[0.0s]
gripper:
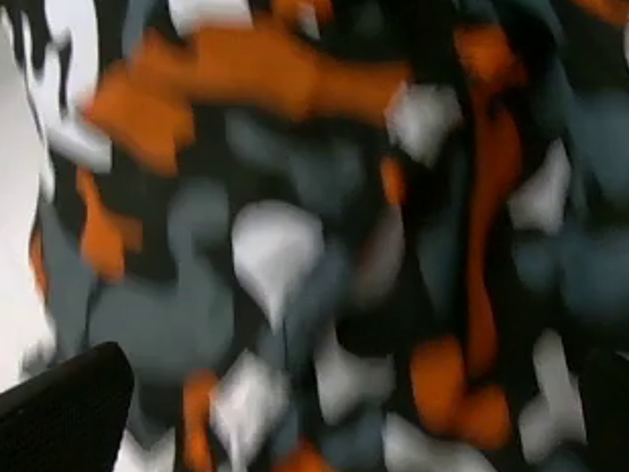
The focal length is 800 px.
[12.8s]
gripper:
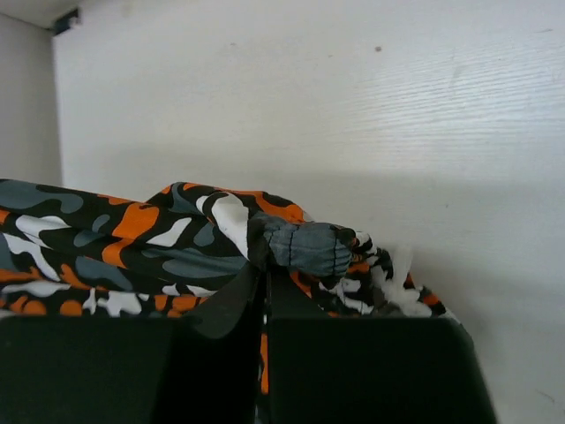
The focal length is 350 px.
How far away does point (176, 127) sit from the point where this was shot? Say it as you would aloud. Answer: fifty-five centimetres
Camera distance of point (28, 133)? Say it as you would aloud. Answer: seventy-five centimetres
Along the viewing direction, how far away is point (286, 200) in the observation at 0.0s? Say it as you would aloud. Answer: eighteen centimetres
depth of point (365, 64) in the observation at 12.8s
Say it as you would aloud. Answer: thirty-eight centimetres
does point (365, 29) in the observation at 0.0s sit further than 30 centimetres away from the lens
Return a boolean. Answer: false
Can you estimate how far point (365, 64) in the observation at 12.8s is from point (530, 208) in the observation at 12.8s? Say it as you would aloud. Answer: twenty-two centimetres
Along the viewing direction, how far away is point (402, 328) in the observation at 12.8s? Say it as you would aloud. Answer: three centimetres
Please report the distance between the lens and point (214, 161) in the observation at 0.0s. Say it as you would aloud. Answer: nineteen centimetres
